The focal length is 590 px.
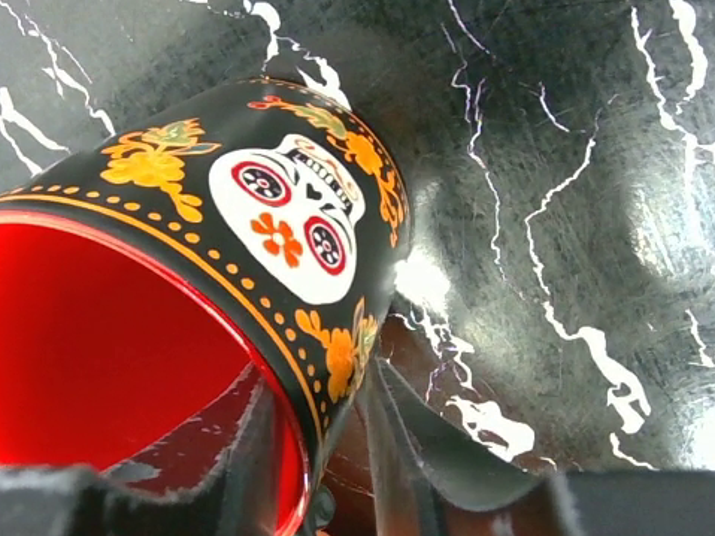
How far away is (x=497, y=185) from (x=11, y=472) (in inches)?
7.09

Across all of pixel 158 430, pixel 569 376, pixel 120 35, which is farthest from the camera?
pixel 569 376

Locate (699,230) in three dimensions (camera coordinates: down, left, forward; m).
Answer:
(-0.012, -0.106, 0.186)

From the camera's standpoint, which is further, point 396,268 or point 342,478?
point 342,478

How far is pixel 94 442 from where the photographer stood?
0.554ft

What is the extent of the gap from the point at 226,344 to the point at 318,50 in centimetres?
10.4

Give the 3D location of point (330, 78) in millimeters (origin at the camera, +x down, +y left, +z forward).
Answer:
(-62, 9, 193)

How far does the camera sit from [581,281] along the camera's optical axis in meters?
0.204

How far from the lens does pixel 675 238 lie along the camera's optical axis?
0.189 m

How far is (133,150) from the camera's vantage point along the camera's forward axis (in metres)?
0.130

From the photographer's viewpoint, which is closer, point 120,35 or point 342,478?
point 120,35

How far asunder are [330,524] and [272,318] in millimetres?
235

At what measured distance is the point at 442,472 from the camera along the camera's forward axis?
2.99 inches

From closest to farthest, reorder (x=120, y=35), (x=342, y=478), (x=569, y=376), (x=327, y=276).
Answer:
(x=327, y=276)
(x=120, y=35)
(x=569, y=376)
(x=342, y=478)

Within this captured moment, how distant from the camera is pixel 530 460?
0.820ft

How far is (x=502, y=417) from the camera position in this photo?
0.794ft

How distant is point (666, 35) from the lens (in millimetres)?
164

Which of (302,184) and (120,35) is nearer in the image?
(302,184)

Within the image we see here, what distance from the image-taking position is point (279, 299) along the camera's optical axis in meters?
0.117

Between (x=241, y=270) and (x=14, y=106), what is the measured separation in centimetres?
17.7

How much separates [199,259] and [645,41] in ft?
0.450

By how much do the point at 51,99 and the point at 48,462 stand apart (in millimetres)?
141

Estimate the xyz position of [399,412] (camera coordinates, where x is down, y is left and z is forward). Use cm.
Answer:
(2.5, -0.7, 10.1)
